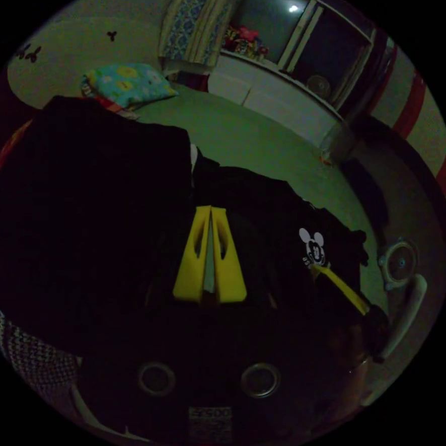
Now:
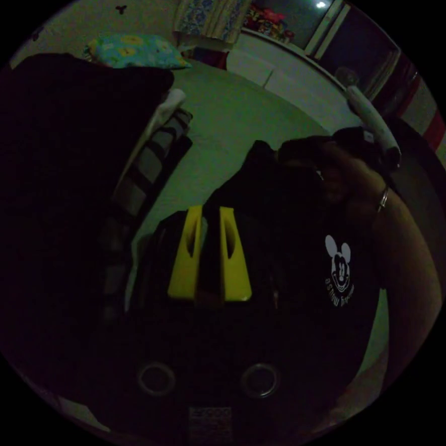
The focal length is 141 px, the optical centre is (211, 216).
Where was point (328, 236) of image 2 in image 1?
[301, 229]
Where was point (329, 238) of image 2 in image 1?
[302, 230]
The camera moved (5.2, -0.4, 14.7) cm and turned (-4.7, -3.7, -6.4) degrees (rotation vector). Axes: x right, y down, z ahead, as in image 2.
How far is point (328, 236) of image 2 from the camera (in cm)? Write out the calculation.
Match in image 1: (301, 229)
Lens distortion: too large to triangulate
Depth by eye ≈ 28.7 cm
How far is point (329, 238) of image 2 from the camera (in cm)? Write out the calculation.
Match in image 1: (302, 230)
Lens distortion: too large to triangulate
Depth by eye ≈ 28.5 cm
